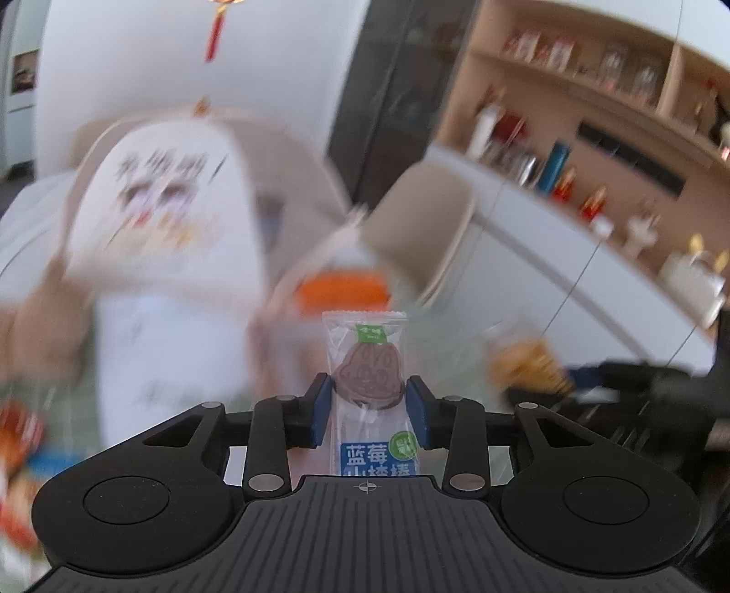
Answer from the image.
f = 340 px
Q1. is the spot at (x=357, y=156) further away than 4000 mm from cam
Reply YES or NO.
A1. NO

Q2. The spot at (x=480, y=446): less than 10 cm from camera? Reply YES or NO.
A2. YES

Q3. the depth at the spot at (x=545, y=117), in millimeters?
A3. around 1143 mm

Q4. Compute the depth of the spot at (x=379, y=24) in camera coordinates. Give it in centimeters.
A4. around 145.0 cm

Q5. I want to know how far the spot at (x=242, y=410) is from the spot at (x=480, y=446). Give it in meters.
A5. around 0.353 m

